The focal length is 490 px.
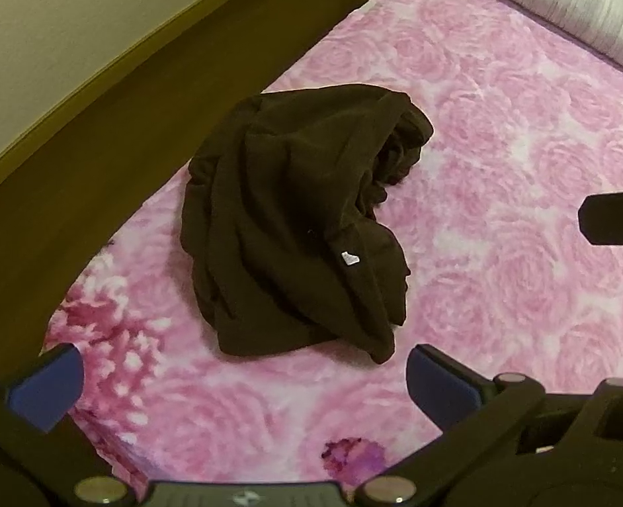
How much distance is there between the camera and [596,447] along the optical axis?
0.226 ft

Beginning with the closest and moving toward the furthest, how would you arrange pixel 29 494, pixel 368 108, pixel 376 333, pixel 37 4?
1. pixel 29 494
2. pixel 376 333
3. pixel 368 108
4. pixel 37 4

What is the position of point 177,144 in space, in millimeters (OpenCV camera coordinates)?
(-489, -401, 1741)

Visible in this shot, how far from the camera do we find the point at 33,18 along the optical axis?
132.3cm

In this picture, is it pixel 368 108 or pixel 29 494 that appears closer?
pixel 29 494

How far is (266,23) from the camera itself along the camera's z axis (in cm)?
213.1

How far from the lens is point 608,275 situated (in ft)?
1.70

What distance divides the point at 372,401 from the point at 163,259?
265 millimetres

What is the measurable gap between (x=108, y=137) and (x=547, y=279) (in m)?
1.69

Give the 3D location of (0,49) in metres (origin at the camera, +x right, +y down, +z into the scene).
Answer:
(-1.004, -0.668, 1.282)

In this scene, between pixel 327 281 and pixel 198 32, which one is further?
pixel 198 32

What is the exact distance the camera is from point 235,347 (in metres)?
0.45

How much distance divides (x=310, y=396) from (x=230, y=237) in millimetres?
167

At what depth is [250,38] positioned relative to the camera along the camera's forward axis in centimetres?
206.4

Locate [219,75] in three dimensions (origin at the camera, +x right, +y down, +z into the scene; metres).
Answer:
(-0.373, -0.741, 1.936)

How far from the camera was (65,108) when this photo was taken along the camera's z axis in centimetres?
163.8

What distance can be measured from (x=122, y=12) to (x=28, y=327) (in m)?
1.21

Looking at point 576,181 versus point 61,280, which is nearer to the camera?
point 576,181

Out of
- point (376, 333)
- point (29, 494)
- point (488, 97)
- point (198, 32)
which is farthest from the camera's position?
point (198, 32)

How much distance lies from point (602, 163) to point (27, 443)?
0.73m

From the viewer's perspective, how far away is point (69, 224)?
1.55 m

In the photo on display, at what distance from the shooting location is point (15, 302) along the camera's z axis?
4.574 ft

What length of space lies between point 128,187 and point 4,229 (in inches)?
19.47
